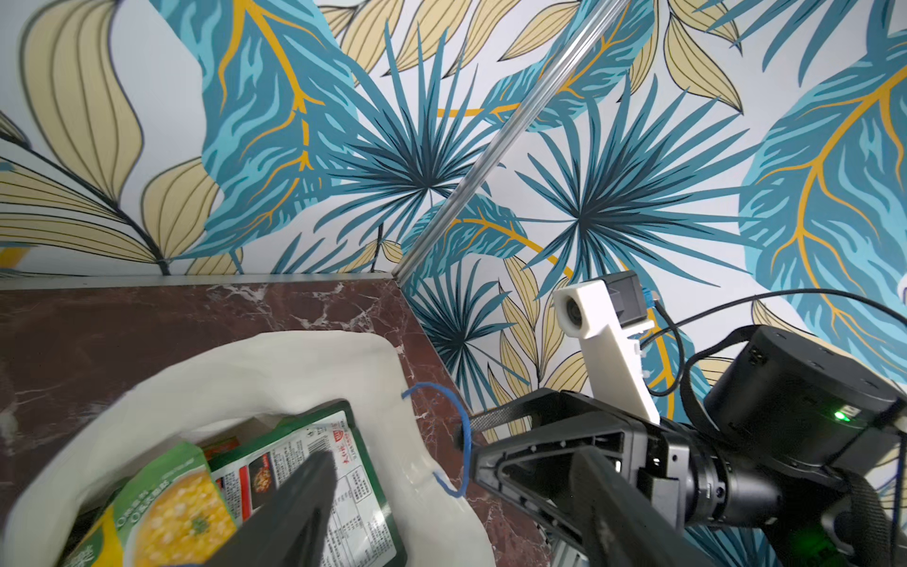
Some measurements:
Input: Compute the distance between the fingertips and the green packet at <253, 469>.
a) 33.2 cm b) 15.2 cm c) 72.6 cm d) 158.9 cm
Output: a) 33.2 cm
